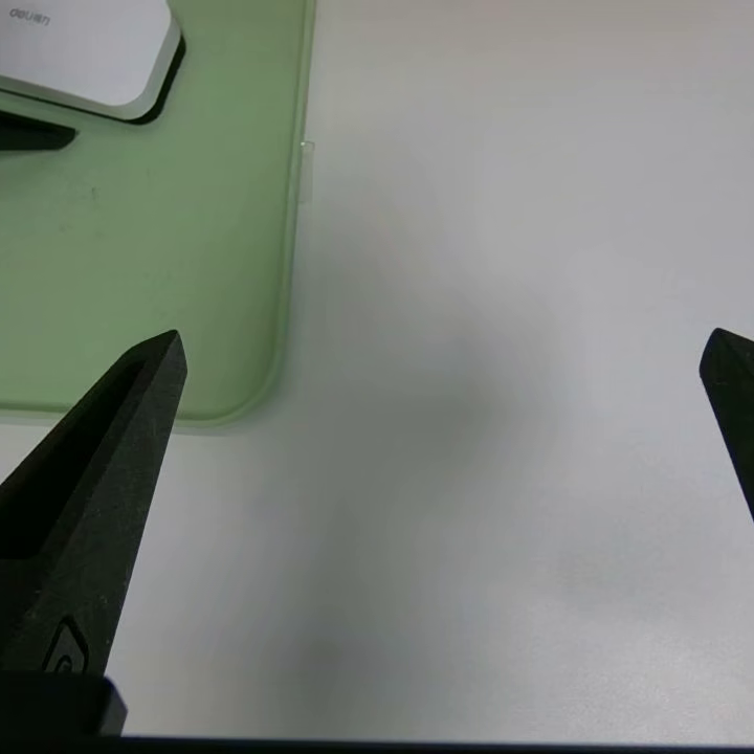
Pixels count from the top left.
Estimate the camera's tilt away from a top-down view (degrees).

14

